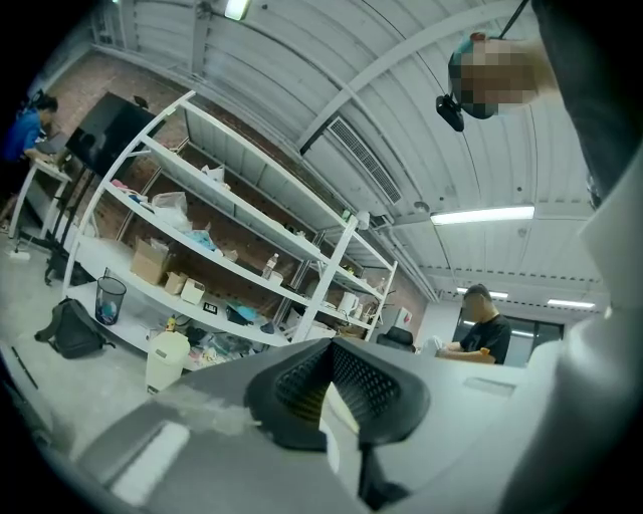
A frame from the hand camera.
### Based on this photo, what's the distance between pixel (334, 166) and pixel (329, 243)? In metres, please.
1.012 m

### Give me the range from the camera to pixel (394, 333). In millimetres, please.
1687 mm

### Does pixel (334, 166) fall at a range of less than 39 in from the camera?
no

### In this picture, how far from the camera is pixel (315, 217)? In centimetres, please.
164.3 cm

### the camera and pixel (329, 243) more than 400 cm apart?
no

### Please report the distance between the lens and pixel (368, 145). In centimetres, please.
152.8 cm

